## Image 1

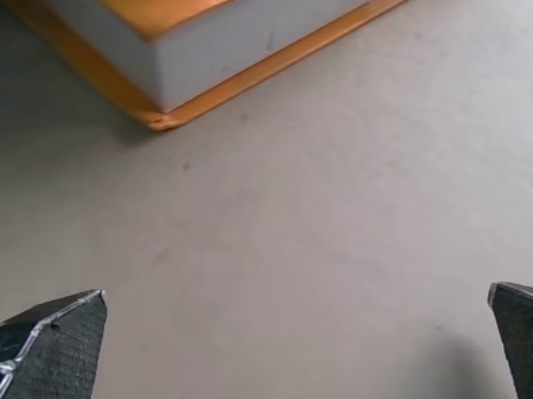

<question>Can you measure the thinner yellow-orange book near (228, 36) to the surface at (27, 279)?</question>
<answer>Around 8.1 centimetres.</answer>
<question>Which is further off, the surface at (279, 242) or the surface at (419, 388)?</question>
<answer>The surface at (279, 242), by depth.</answer>
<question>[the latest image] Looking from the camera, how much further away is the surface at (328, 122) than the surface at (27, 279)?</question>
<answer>by 4.2 centimetres</answer>
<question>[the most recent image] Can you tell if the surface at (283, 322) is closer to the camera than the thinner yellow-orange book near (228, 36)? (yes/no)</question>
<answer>Yes.</answer>
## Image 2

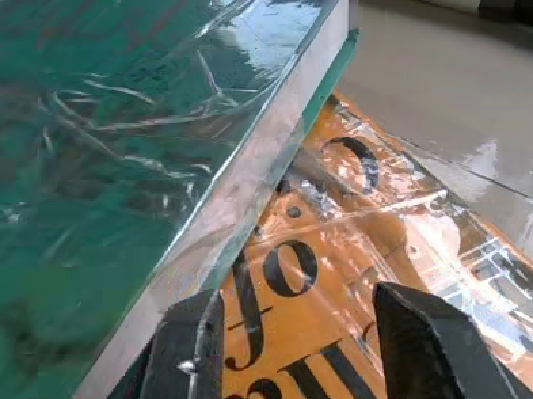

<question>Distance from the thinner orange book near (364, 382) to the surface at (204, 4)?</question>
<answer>Somewhere around 13.9 centimetres.</answer>
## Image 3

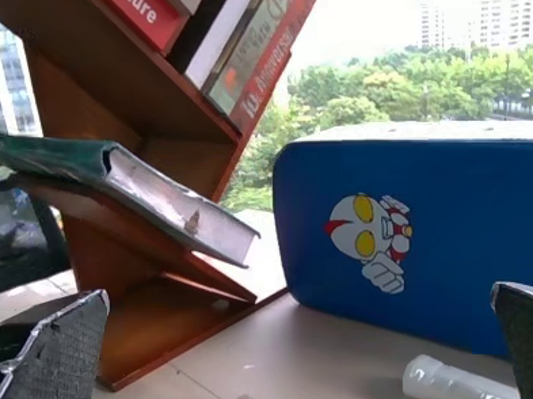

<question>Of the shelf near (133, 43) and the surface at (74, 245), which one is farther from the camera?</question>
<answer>The surface at (74, 245) is more distant.</answer>
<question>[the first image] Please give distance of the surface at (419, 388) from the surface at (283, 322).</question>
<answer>I get 3.0 centimetres.</answer>
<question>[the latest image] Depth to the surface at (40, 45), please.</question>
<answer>Looks like 54.6 centimetres.</answer>
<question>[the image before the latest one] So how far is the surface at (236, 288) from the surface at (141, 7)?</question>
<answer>The distance is about 11.7 centimetres.</answer>
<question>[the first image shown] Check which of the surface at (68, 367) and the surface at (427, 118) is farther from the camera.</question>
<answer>The surface at (427, 118), by depth.</answer>
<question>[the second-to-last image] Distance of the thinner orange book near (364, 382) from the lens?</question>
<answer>The thinner orange book near (364, 382) sits about 12.2 centimetres away.</answer>
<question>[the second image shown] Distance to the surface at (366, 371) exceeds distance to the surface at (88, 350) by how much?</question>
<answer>2.7 centimetres, approximately.</answer>
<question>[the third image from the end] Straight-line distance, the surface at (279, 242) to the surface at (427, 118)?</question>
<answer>6.4 centimetres</answer>
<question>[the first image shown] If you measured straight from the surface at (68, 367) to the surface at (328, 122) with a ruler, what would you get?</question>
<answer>Approximately 10.3 centimetres.</answer>
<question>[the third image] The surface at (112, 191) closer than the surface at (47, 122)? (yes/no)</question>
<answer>Yes.</answer>
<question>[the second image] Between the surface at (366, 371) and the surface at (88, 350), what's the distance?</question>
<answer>Roughly 6.4 centimetres.</answer>
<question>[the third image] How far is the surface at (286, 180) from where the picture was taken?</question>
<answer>About 54.5 centimetres from the camera.</answer>
